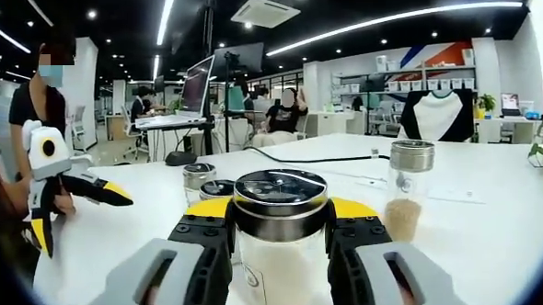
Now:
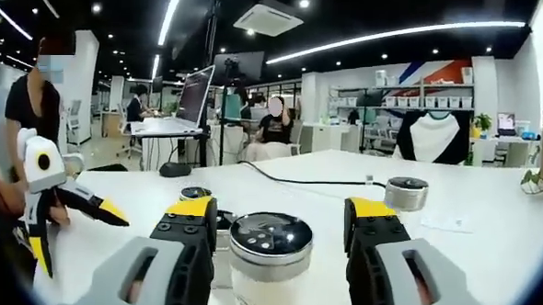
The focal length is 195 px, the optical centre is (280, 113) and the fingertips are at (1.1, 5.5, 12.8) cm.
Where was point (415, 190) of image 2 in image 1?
[422, 149]
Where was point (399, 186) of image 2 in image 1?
[405, 146]
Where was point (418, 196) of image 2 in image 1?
[425, 154]
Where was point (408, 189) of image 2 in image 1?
[414, 148]
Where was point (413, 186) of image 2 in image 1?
[419, 145]
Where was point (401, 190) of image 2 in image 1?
[407, 149]
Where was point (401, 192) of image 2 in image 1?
[408, 151]
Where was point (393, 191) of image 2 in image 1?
[399, 152]
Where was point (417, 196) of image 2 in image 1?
[424, 154]
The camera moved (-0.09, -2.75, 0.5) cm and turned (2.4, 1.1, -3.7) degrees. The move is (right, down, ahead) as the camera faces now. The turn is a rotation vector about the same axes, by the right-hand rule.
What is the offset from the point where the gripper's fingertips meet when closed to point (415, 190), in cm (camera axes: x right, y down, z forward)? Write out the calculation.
In image 1: (422, 149)
Lens distortion: too large to triangulate
Depth by eye ≈ 15.4 cm
Right of the camera ≈ 14.0 cm
Down from the camera ≈ 8.0 cm
From the fingertips = (right, down, depth) − fingertips = (14.0, 8.0, 15.4) − (1.1, 5.5, 12.8) = (12.9, 2.5, 2.6) cm
Is that point where the fingertips would close? no
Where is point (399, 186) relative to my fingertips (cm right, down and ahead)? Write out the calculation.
In image 1: (405, 146)
Lens distortion: too large to triangulate
Depth by eye ≈ 17.0 cm
Right of the camera ≈ 12.8 cm
Down from the camera ≈ 7.9 cm
From the fingertips = (right, down, depth) − fingertips = (12.8, 7.9, 17.0) − (1.1, 5.5, 12.8) = (11.7, 2.4, 4.2) cm
Is that point where the fingertips would close? no
